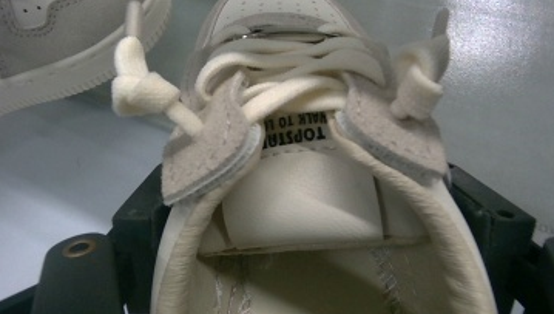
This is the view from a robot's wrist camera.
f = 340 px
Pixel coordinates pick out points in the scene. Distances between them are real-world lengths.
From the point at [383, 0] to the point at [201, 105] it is 23.1 centimeters.
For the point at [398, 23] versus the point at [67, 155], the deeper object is the point at [398, 23].
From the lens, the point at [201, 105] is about 7.0 centimeters away.
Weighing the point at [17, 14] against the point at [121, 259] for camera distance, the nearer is the point at [121, 259].
